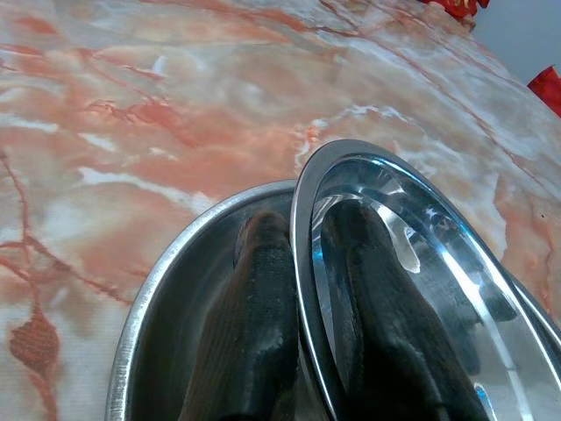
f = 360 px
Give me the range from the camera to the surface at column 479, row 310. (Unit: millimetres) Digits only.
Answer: 173
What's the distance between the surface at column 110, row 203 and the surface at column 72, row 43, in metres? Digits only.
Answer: 0.159
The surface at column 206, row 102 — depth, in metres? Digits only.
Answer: 0.256
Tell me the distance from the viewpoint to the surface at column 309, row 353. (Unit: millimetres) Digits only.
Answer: 66
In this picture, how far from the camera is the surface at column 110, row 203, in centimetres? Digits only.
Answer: 17.4
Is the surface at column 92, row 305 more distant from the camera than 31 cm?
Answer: No.
